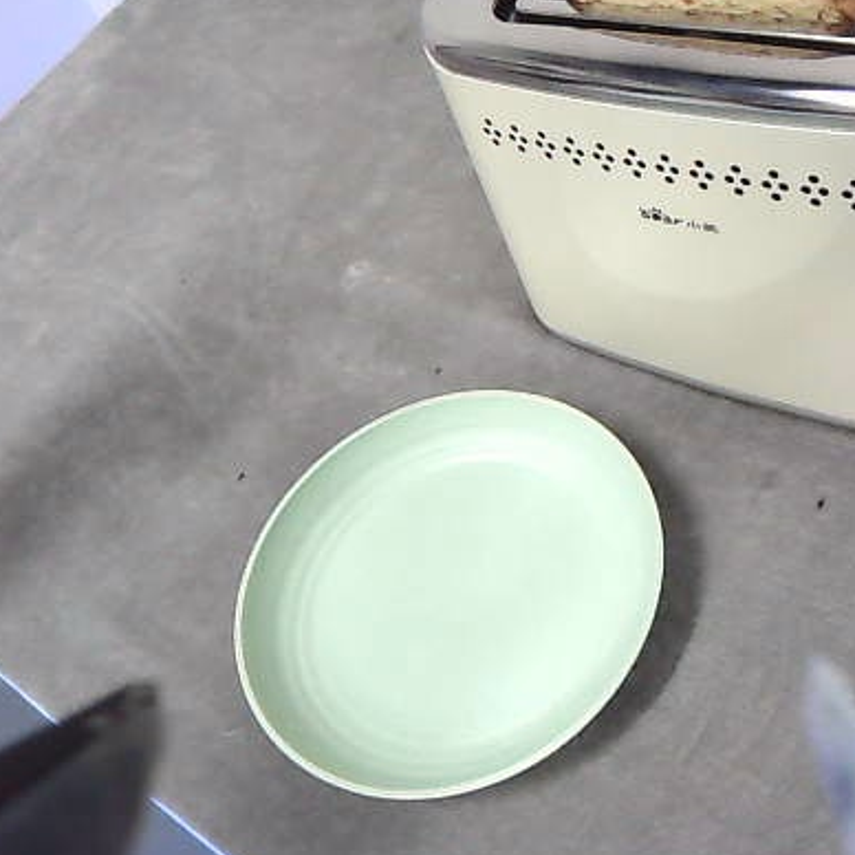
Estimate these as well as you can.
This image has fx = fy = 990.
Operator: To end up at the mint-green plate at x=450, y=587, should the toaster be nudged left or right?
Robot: left
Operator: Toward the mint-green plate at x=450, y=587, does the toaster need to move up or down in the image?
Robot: down
